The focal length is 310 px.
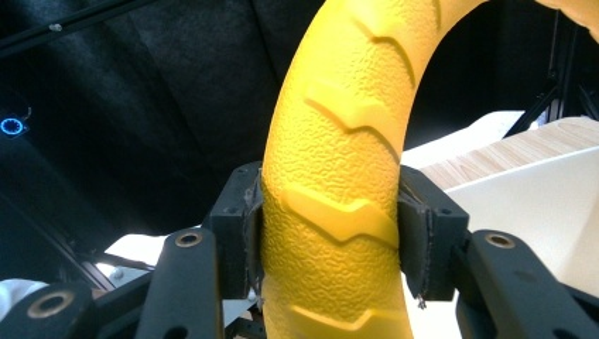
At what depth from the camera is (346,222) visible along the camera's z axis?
75mm

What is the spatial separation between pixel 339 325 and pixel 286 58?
109.3 cm

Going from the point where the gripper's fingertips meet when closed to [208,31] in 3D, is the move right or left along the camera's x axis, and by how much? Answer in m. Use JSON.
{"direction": "left", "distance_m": 0.300}

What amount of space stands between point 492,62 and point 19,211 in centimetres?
180.3

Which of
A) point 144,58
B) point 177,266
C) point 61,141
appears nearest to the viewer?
point 177,266

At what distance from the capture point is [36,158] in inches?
43.46

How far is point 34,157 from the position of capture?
3.608ft

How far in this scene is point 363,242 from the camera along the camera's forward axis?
0.076m

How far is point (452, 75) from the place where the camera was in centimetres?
122.7

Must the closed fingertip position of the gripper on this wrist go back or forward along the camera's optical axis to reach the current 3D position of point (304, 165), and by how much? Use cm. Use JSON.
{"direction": "back", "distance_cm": 3.6}

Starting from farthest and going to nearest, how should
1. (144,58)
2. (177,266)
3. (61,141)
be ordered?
(61,141)
(144,58)
(177,266)

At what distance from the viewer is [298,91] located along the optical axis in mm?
78

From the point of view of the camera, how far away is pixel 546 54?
3.708 ft

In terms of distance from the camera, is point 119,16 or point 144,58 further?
point 144,58

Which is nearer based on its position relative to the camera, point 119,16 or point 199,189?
point 119,16

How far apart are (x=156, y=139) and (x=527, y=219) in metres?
1.130

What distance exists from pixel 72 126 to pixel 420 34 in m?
1.286

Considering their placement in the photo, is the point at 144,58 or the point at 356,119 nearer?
the point at 356,119

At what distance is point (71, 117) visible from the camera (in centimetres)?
104.5

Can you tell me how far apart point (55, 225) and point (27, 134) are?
0.349 m

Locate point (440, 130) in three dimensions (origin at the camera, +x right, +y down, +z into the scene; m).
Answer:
(0.622, -0.170, 1.350)

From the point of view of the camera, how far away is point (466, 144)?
1252 mm

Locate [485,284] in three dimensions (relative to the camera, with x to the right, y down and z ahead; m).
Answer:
(0.037, 0.023, 0.060)

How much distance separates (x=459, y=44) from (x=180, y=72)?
3.384 feet

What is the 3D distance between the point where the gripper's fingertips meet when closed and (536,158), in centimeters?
43.5

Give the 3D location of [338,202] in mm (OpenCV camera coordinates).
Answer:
(10, 8, 75)

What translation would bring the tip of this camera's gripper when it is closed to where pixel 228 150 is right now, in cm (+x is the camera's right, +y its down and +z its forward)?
(-28.1, -7.9, 107.0)
